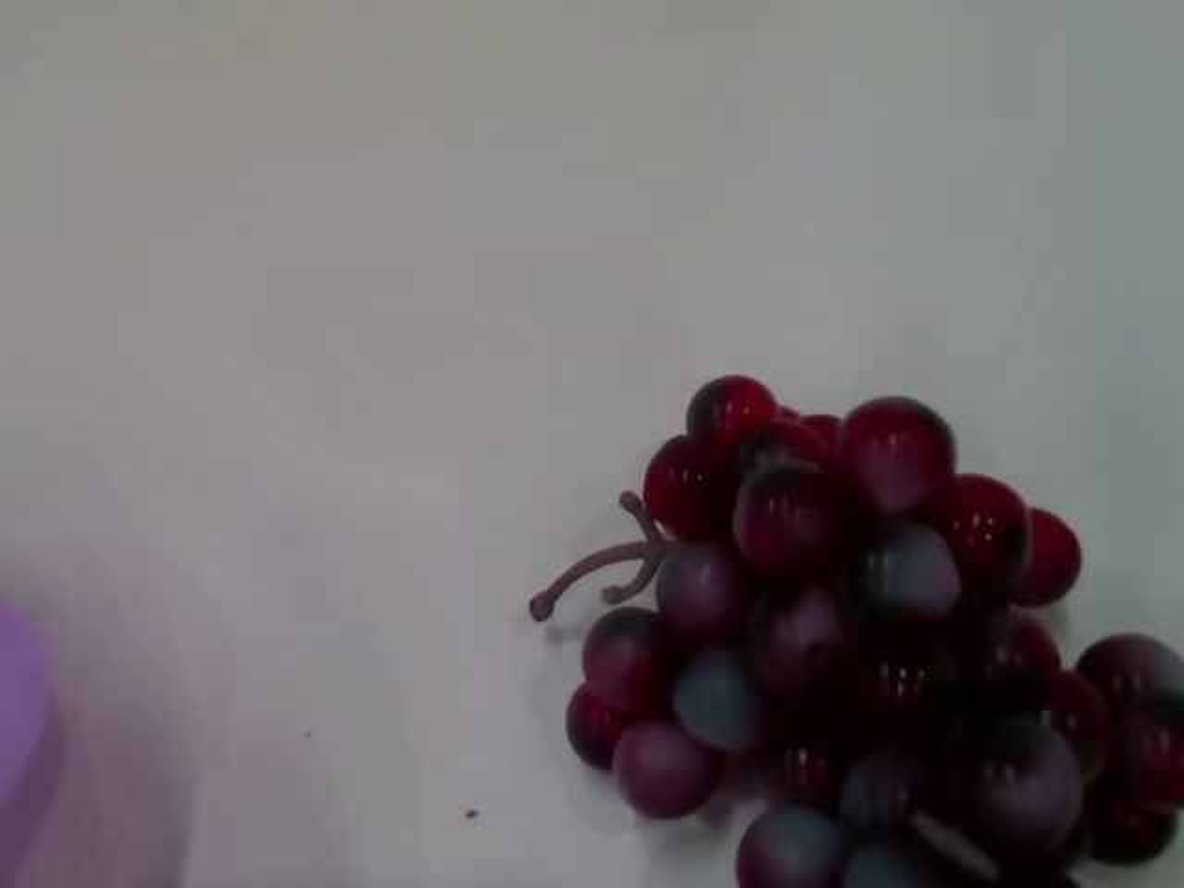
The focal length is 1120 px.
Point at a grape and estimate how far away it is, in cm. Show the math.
Pixel: (663, 772)
Edge pixels: (620, 740), (704, 804)
Apparent span = √((704 − 620)² + (804 − 740)²) = 106 px
Actual span ≈ 1.8 cm
Depth = focal length × actual span ÷ apparent span = 1120 × 1.8 ÷ 106 = 19.0 cm
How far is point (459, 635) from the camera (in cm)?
23.4
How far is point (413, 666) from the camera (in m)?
0.23
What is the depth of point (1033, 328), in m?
0.26
